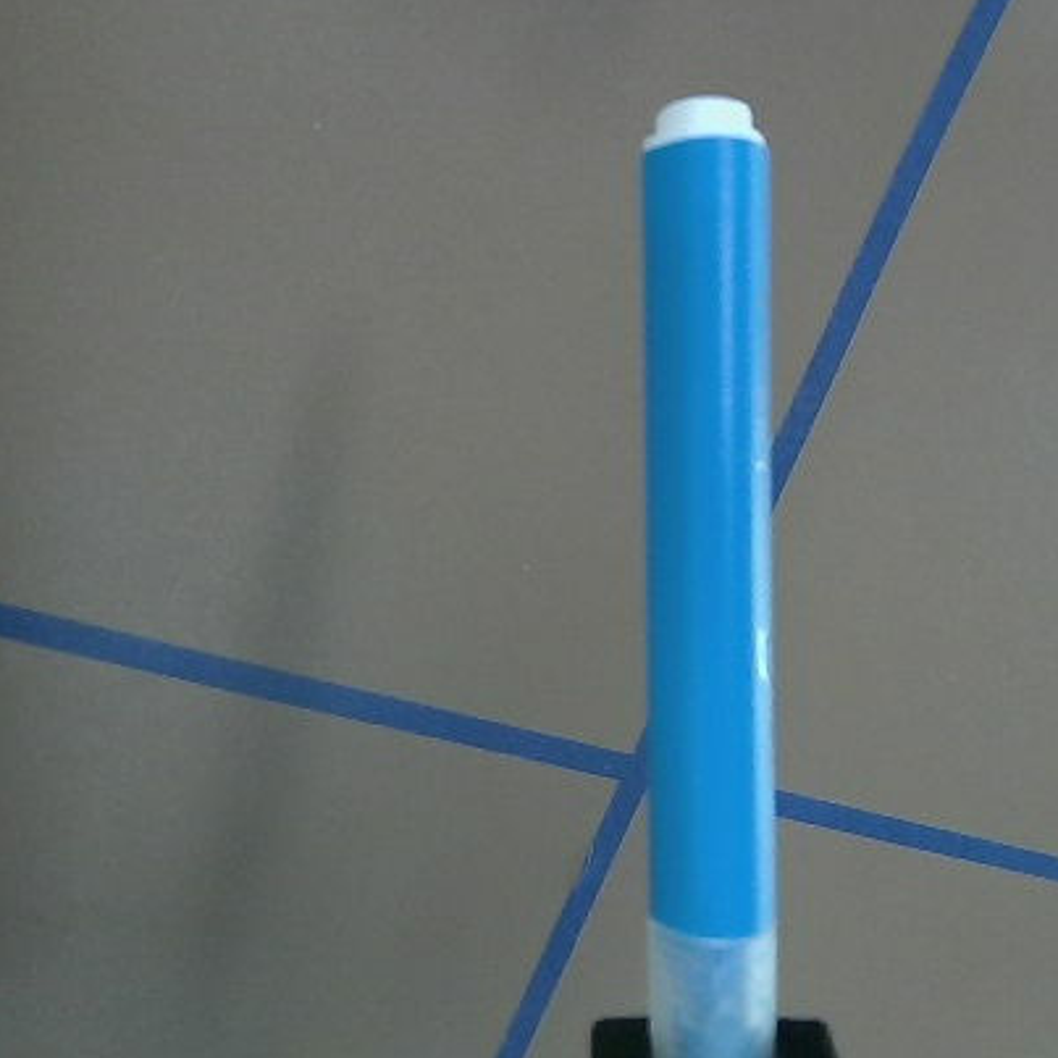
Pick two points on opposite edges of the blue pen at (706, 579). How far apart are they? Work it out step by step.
True size ≈ 1.3 cm
Edges: (649, 580), (770, 579)
Size in pixels = √((770 − 649)² + (580 − 579)²) = 121 px
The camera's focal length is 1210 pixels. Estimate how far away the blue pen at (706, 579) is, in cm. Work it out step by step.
Distance = focal length × true size / size in pixels = 1210 × 1.3 / 121 = 13.0 cm
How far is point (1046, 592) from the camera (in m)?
0.42
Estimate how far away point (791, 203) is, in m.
0.35
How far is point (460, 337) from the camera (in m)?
0.34
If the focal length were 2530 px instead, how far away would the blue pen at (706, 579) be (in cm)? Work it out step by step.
Distance = focal length × true size / size in pixels = 2530 × 1.3 / 121 = 27.2 cm
